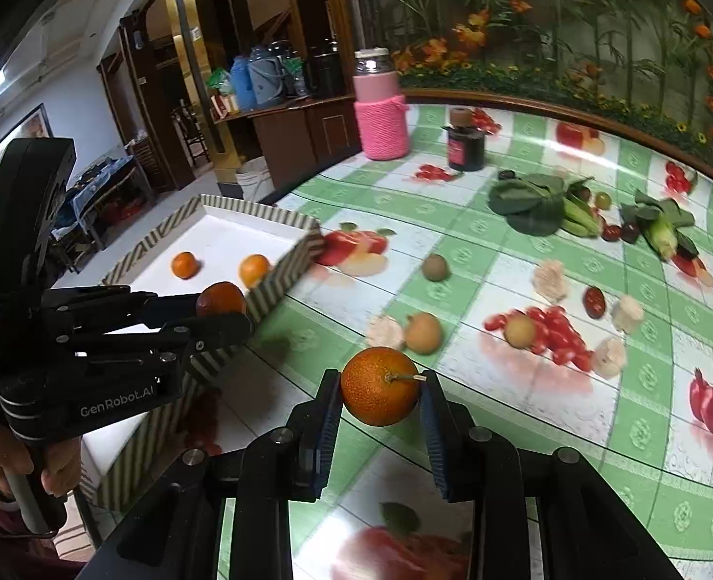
The distance from the camera to the point at (322,290) is 266 mm.
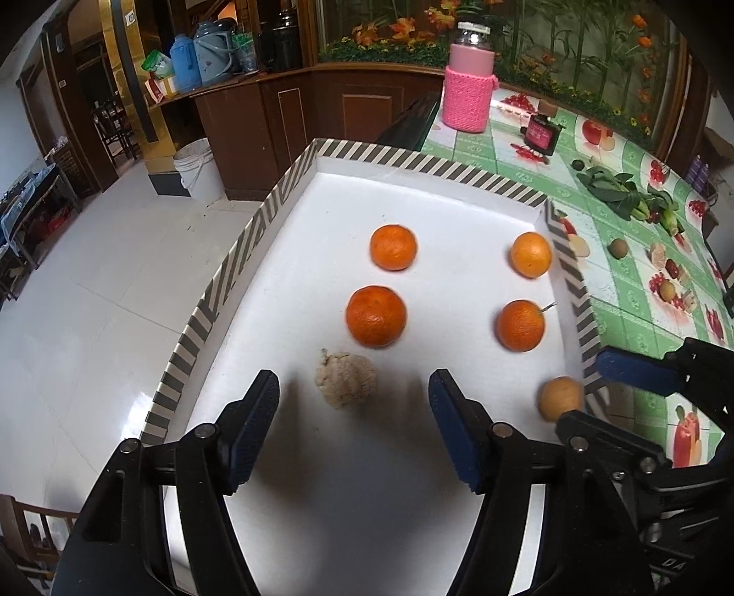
The distance from the camera to the point at (334,101) is 1075 mm.
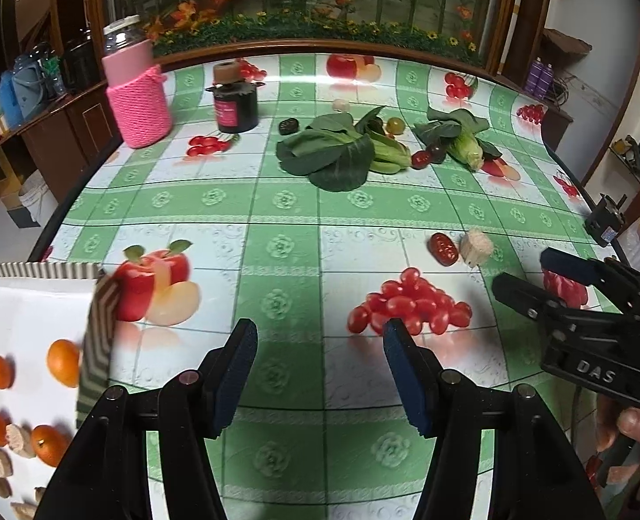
The distance from the camera to the point at (277,82) is 375 mm.
